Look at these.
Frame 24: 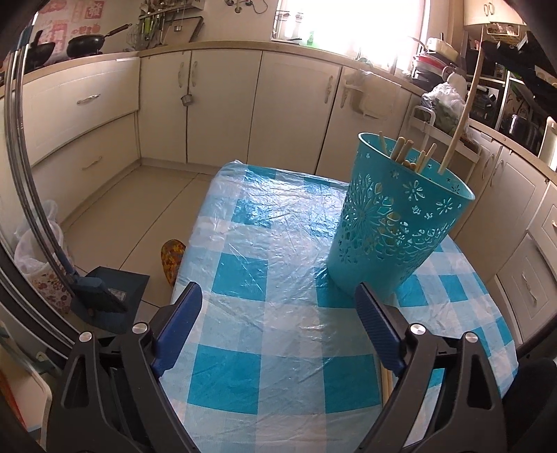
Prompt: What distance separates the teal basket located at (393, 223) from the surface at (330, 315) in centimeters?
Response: 11.4

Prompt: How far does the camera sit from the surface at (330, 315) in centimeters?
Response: 20.5

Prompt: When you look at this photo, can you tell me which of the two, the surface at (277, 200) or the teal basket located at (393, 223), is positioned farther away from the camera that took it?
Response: surface at (277, 200)

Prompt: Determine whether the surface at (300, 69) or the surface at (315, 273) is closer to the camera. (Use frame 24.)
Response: surface at (315, 273)

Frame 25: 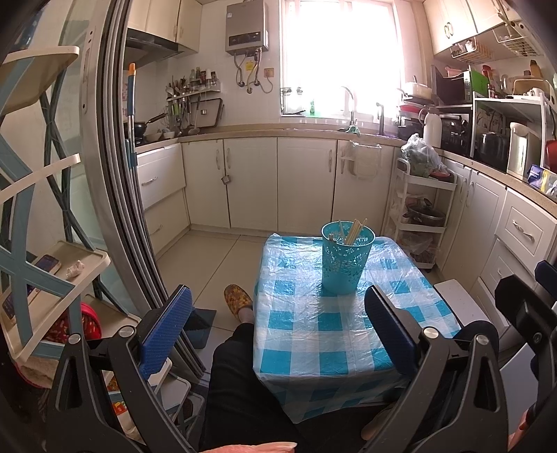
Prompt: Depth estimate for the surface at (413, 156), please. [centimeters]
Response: 92.9

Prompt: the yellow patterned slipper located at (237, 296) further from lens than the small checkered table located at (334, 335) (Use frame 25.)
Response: Yes.

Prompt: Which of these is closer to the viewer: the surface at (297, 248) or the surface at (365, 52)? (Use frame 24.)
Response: surface at (297, 248)

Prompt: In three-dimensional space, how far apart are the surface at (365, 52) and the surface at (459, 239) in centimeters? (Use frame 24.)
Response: 134.5

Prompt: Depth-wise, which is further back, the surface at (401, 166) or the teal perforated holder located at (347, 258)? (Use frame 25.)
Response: surface at (401, 166)

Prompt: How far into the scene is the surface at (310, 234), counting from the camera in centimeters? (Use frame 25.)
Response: 151.8

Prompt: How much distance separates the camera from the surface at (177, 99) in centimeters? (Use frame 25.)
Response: 156.8

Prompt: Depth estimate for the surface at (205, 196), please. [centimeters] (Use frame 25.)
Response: 154.0

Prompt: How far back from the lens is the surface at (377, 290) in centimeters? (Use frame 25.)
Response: 9.8

